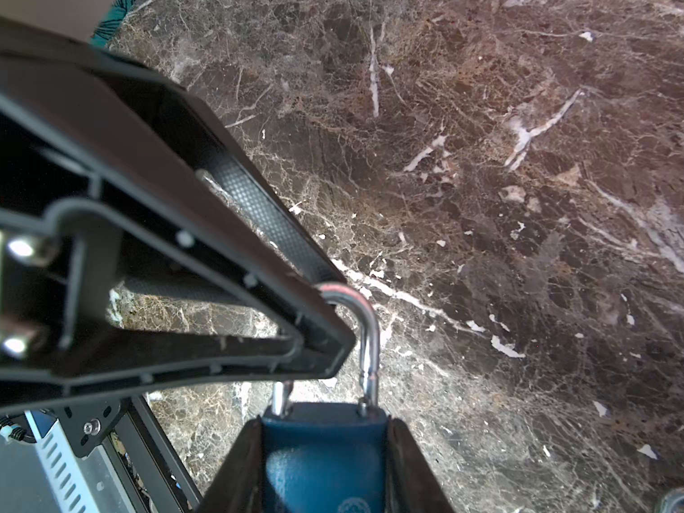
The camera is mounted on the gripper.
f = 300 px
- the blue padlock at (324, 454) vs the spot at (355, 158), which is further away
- The spot at (355, 158)
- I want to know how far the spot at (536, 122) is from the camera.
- Around 9.3 inches
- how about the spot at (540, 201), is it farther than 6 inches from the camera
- Yes
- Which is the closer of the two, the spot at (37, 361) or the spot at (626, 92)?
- The spot at (37, 361)
